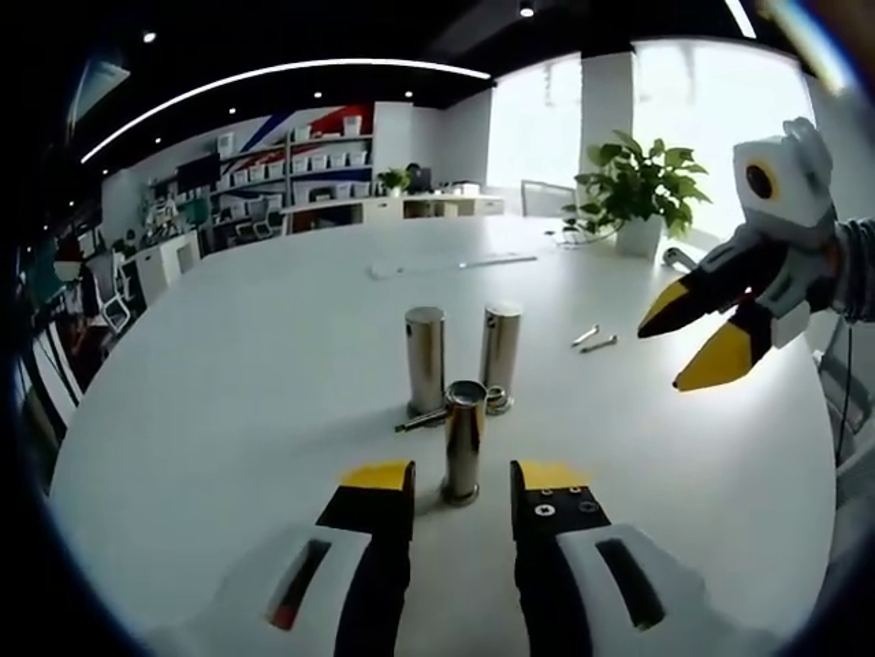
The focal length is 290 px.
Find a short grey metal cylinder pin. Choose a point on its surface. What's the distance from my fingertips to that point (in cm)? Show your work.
Where the fingertips would meet: at (464, 470), depth ~ 11.6 cm
Short grey metal cylinder pin: at (466, 396), depth ~ 9.3 cm
Forward = object depth - fingertip depth = 9.3 - 11.6 = -2.3 cm
Right of the fingertips ~ 0.0 cm
Down from the fingertips ~ -3.9 cm
Straight-line distance = sqrt(forward**2 + right**2 + down**2) = sqrt((-2.3)**2 + 0.0**2 + (-3.9)**2) = 4.5 cm
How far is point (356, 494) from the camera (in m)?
0.077
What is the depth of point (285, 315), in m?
0.281
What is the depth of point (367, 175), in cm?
428.0
